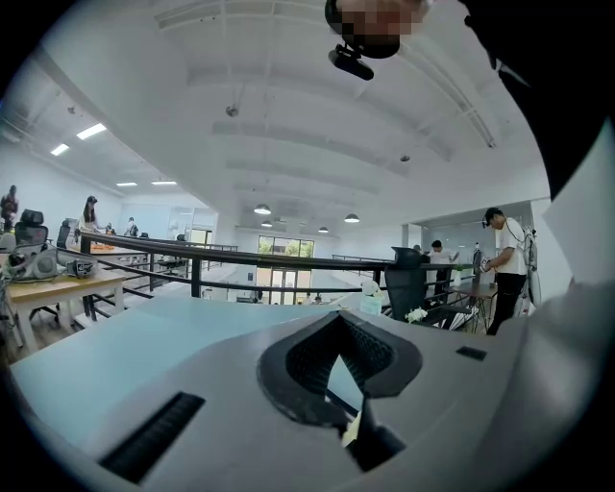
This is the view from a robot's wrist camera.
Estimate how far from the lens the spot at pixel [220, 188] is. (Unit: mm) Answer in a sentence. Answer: The spot at pixel [220, 188] lies at roughly 4368 mm from the camera.
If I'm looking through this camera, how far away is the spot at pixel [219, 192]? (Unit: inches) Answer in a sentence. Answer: From where the picture was taken, the spot at pixel [219, 192] is about 172.5 in away.
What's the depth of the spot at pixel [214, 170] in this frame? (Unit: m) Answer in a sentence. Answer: Looking through the camera, the spot at pixel [214, 170] is about 3.643 m away.
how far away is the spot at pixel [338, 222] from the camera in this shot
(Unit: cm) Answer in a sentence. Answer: The spot at pixel [338, 222] appears at a camera distance of 704.4 cm.
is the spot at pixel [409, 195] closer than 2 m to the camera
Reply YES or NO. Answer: NO
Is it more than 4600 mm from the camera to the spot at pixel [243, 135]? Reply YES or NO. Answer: NO
